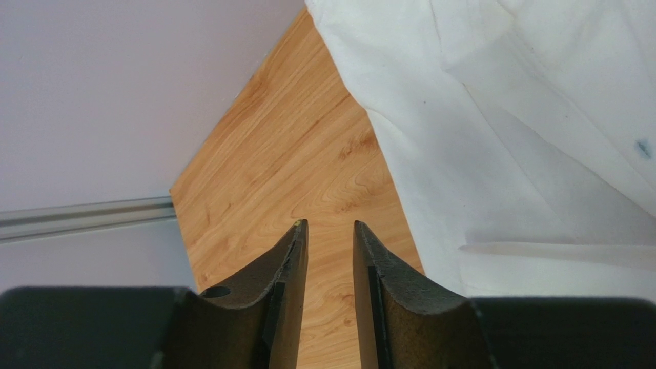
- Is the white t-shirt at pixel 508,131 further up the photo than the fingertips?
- yes
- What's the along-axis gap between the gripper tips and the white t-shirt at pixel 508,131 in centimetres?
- 6 centimetres
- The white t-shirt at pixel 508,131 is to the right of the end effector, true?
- yes
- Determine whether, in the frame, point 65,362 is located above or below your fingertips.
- below
